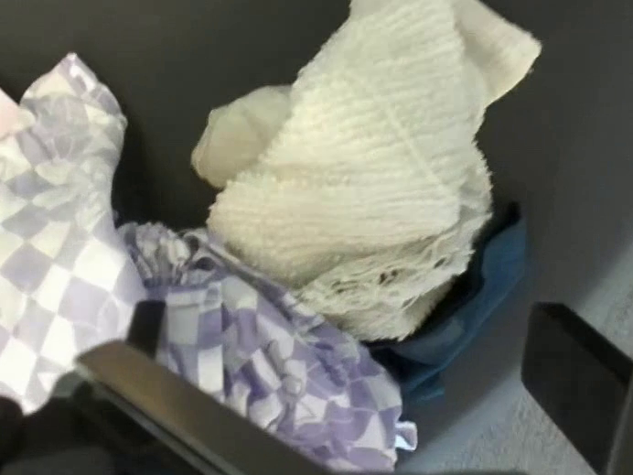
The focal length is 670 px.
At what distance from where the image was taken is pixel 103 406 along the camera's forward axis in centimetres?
10.4

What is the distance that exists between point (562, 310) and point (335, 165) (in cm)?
9.4

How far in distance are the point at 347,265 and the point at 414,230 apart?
26 millimetres

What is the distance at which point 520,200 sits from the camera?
0.345m

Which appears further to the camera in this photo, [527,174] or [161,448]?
[527,174]

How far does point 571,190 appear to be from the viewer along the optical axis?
34.7cm

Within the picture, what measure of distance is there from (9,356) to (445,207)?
15.6cm

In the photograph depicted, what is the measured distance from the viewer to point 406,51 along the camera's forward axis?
0.241 m

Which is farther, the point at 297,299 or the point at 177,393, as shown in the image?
the point at 297,299

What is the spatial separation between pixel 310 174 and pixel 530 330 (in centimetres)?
9.4

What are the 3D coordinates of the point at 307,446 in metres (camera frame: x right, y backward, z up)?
(-0.003, -0.229, -0.070)

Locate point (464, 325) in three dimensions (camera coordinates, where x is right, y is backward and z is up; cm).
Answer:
(6.3, -30.3, -3.8)

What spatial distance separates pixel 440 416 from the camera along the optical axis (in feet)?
1.276

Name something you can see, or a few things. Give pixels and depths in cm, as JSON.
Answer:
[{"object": "dark blue cloth", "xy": [490, 292], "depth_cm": 31.6}, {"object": "cream cloth", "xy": [365, 173], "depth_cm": 23.1}]

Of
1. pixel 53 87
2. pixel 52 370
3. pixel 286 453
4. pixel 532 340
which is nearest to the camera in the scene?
pixel 286 453

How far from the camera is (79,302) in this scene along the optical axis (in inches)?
8.30

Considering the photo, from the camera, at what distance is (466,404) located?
1.273ft

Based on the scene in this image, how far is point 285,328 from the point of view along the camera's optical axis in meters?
0.228
